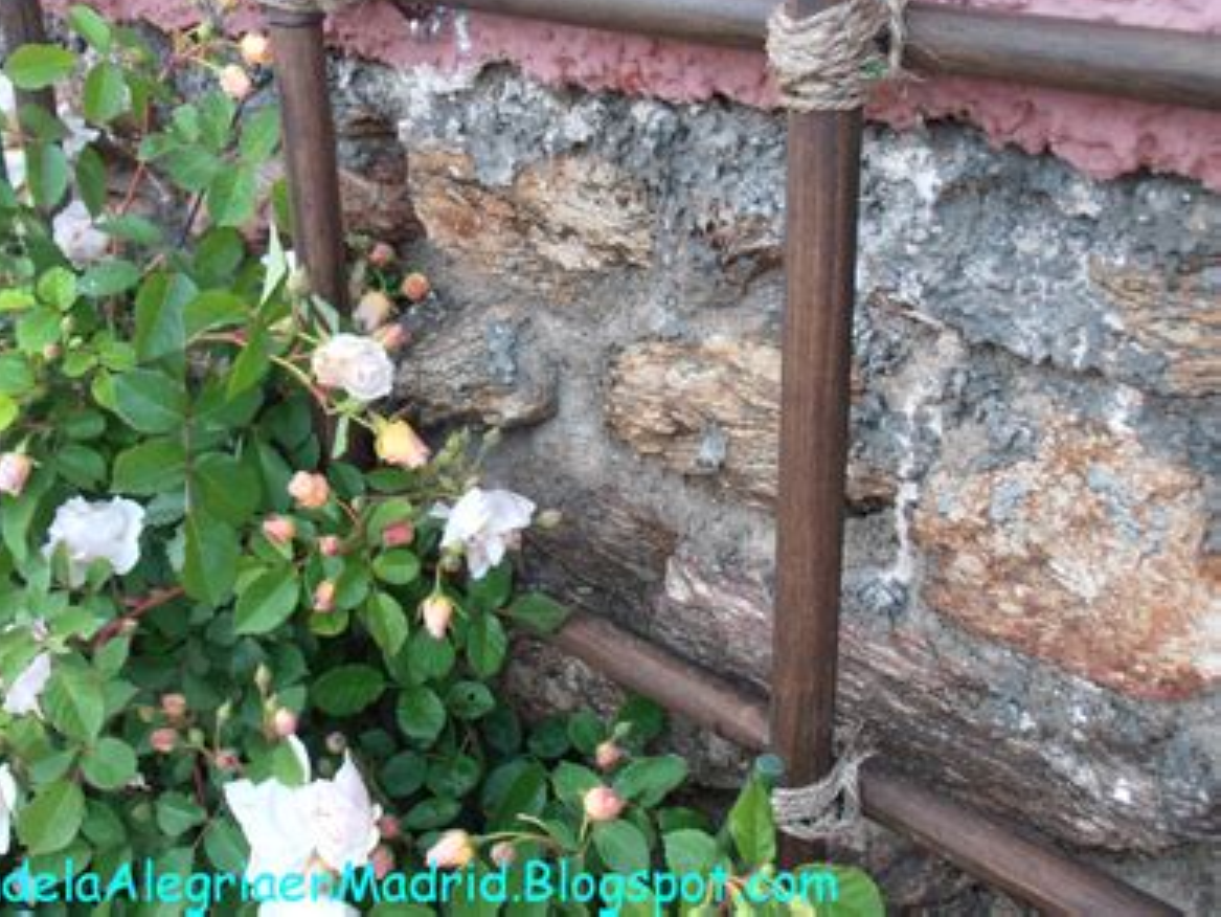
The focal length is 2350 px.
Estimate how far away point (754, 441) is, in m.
0.884
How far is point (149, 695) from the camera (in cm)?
95.1
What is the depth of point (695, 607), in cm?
92.1
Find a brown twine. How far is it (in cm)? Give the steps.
Location: (839, 51)
Edge pixels: (779, 83), (905, 14)
Span in pixels = sqrt((905 - 779)**2 + (83 - 14)**2) = 144 px
Actual span ~ 4.6 cm
Depth = focal length * actual span / span in pixels = 2350 * 4.6 / 144 = 75.1 cm
